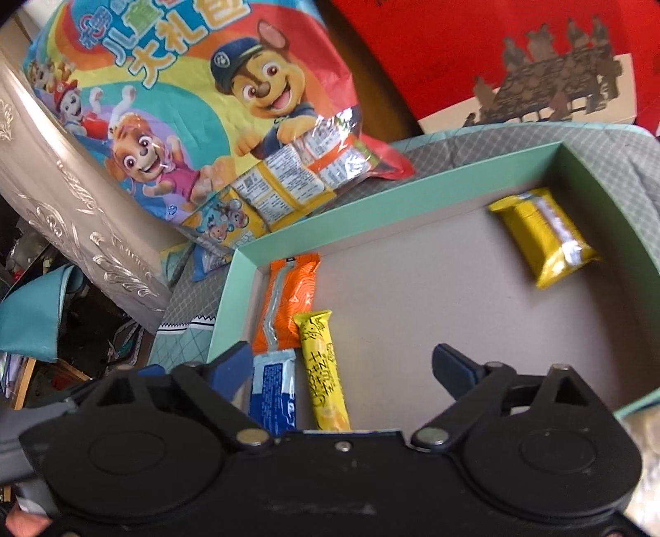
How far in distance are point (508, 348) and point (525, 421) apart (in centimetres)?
17.7

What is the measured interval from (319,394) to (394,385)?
60 mm

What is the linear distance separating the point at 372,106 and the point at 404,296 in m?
0.247

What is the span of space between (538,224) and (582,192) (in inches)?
2.51

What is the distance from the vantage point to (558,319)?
195 mm

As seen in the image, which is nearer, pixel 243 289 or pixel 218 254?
pixel 243 289

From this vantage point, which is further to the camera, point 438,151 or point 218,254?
point 218,254

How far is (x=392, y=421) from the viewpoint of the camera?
21.5 cm

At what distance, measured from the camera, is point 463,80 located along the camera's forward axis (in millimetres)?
298

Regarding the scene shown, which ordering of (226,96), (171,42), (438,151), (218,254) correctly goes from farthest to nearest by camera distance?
(218,254), (438,151), (226,96), (171,42)

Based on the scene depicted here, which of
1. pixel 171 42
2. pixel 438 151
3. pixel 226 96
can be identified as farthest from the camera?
pixel 438 151

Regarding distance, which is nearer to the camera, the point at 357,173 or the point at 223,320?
the point at 223,320

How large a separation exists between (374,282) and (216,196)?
24.2cm

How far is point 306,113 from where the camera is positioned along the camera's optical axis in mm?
323

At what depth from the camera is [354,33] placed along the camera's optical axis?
0.894ft

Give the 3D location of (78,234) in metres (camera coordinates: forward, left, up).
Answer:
(0.434, 0.511, 0.076)

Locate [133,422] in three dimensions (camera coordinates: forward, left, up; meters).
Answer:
(0.051, 0.046, -0.033)

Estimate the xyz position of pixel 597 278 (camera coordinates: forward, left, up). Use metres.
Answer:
(0.191, -0.215, -0.004)

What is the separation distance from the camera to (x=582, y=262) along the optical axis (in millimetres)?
195

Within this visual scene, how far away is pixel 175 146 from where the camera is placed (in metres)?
0.338

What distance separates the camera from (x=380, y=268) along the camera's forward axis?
0.307 m

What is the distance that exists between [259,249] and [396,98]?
0.841ft

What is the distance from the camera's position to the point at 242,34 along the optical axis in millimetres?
258
